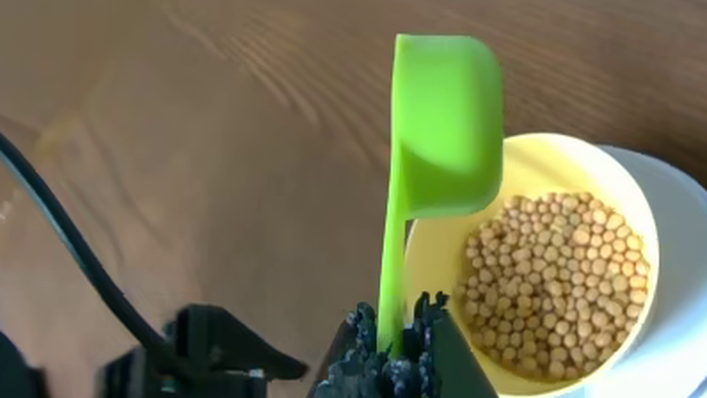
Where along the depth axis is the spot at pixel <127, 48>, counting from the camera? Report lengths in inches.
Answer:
33.1
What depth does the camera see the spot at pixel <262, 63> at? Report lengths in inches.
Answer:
23.7
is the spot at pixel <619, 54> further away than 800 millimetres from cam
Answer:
Nope.
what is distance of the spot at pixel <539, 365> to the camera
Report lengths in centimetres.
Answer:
26.8
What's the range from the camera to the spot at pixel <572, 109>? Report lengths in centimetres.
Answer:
35.5
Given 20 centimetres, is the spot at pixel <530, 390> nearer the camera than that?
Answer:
Nope.
